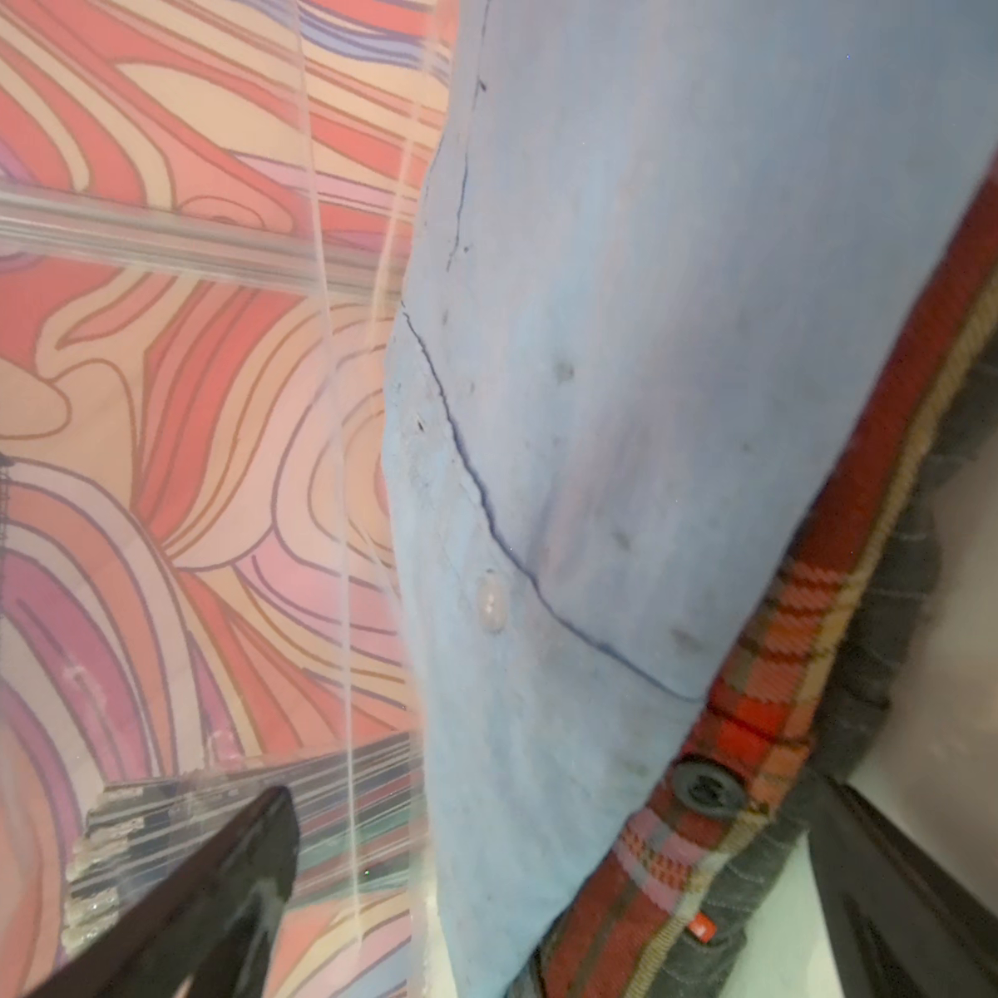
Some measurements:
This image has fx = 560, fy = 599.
How far do the arm's fingertips sit from the red plaid cloth @ <602, 954> in cm? No need to be exact. Format: JSON
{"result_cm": 4}
